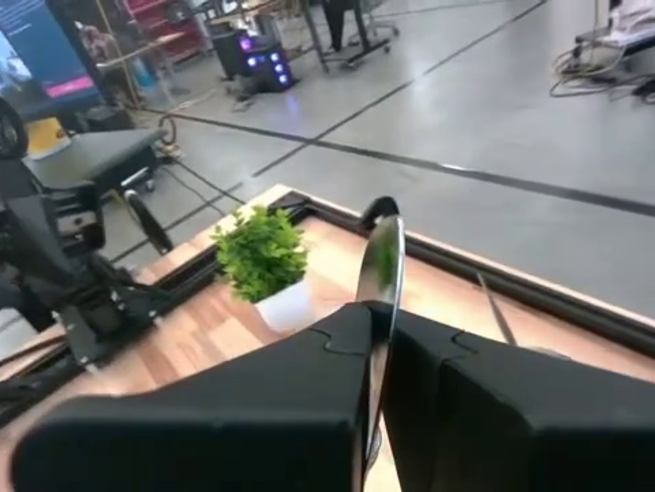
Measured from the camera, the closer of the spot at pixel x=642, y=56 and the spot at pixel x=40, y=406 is the spot at pixel x=40, y=406.
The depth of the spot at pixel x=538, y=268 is 1.75 m.
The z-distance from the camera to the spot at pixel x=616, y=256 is 1.69 m.
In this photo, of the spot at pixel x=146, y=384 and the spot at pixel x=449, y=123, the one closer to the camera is the spot at pixel x=146, y=384.
